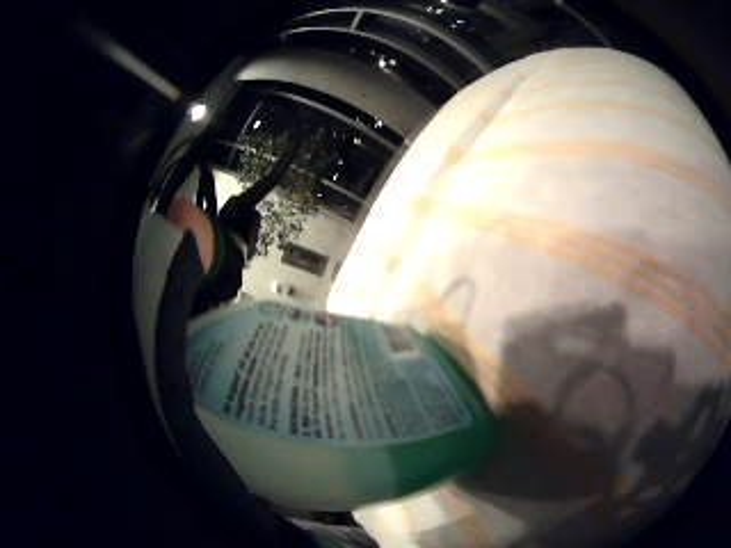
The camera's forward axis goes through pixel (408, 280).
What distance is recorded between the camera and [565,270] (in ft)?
0.13

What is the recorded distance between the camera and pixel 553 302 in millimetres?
41

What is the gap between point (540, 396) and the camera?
0.110ft
